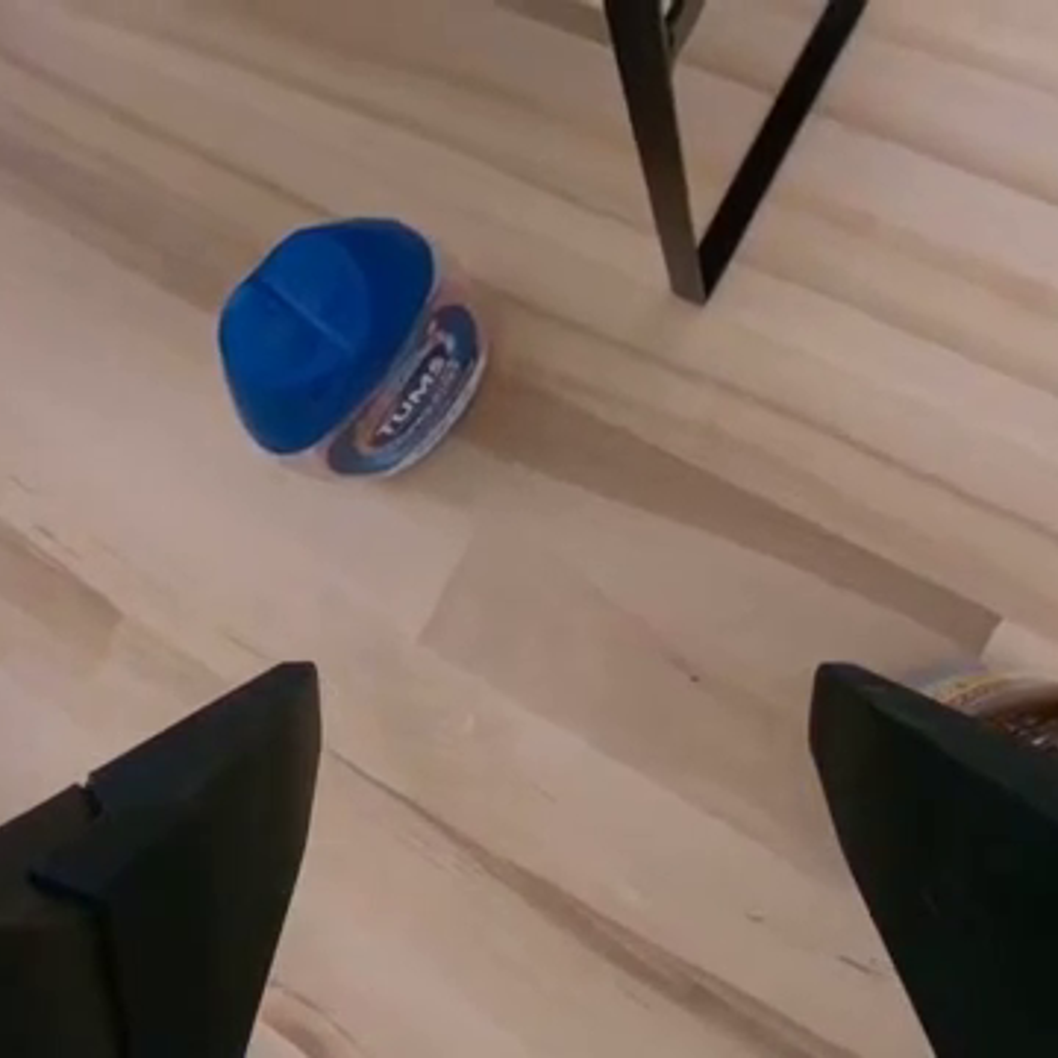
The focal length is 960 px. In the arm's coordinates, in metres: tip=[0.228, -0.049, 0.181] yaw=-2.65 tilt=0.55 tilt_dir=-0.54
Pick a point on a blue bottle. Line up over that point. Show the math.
Blue bottle: pixel (342, 351)
Going straight down, the gripper lands at: (710, 656)
Offset right in the image ≈ -0.082 m
Offset up in the image ≈ 0.077 m
Image right, in the arm's axes = (cos(yaw), sin(yaw)) = (cos(-2.65), sin(-2.65)) = (-0.882, -0.472)
Image up, in the arm's axes = (-sin(yaw), cos(yaw)) = (0.472, -0.882)
Move = offset right * image right + offset up * image up = -0.082 * (-0.882, -0.472) + 0.077 * (0.472, -0.882) = (0.109, -0.029) m
Target = tip + move = (0.228, -0.049) + (0.109, -0.029) = (0.337, -0.078) m
Length of the move = sqrt(0.109^2 + (-0.029)^2) = 0.113 m
Lined up before the move (within 0.02 m)? 0.113 >= 0.02, so no
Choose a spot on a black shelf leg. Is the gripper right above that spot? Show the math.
Black shelf leg: pixel (656, 142)
Going straight down, the gripper lands at: (710, 656)
Offset right in the image ≈ -0.001 m
Offset up in the image ≈ 0.109 m
Image right, in the arm's axes = (cos(yaw), sin(yaw)) = (cos(-2.65), sin(-2.65)) = (-0.882, -0.472)
Image up, in the arm's axes = (-sin(yaw), cos(yaw)) = (0.472, -0.882)
Move = offset right * image right + offset up * image up = -0.001 * (-0.882, -0.472) + 0.109 * (0.472, -0.882) = (0.052, -0.096) m
Target = tip + move = (0.228, -0.049) + (0.052, -0.096) = (0.280, -0.145) m
Length of the move = sqrt(0.052^2 + (-0.096)^2) = 0.109 m
Lined up (within 0.02 m)? 0.109 >= 0.02, so no
